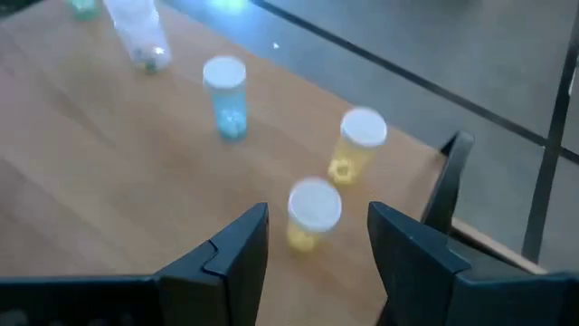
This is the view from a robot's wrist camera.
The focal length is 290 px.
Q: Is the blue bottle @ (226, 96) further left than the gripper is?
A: Yes
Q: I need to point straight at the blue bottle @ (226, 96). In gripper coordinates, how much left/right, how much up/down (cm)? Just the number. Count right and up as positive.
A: (-5.4, 3.0)
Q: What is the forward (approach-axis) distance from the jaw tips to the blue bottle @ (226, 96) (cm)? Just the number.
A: 9.1
